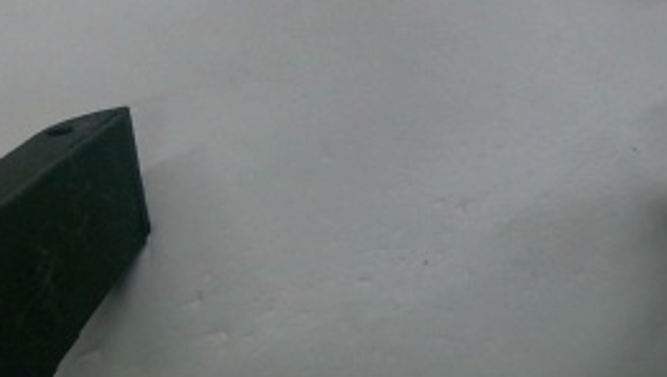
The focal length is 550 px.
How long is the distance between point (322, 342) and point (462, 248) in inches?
1.08

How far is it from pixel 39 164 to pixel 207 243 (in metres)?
0.033

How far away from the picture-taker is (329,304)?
0.298ft

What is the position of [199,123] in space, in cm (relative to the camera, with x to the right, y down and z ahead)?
(-2.4, -1.2, 10.2)

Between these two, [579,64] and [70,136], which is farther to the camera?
[579,64]

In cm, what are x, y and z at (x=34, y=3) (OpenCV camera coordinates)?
(-5.9, -3.6, 11.1)

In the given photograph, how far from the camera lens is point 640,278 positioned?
90 mm

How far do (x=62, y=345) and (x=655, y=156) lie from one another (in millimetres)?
98

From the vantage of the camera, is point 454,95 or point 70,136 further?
point 454,95

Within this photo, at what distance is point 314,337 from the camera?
89mm

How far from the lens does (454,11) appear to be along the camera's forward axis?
108 millimetres

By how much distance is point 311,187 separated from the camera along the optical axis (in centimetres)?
9.7

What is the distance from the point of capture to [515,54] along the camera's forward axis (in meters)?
0.104

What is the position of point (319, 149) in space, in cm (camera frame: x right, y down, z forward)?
(-0.2, -0.7, 9.9)

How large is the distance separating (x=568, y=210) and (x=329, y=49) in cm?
5.3

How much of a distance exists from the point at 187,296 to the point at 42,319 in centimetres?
2.8

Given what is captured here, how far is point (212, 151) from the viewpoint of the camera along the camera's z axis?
0.100 meters

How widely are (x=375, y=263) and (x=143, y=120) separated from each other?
0.160 feet

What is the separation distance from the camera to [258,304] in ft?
0.300

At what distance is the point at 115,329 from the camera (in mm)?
91
